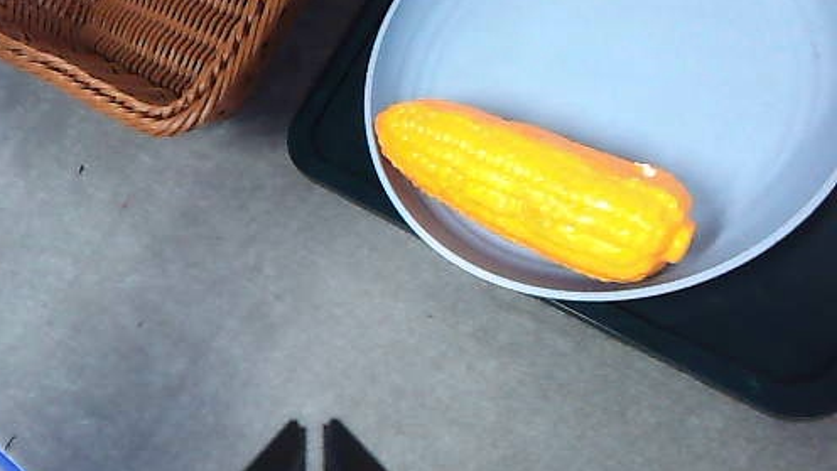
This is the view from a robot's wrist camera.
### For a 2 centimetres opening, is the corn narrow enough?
No

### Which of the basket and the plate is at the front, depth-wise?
The plate

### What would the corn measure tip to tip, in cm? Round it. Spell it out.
Thirteen centimetres

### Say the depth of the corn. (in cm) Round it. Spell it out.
Twenty-nine centimetres

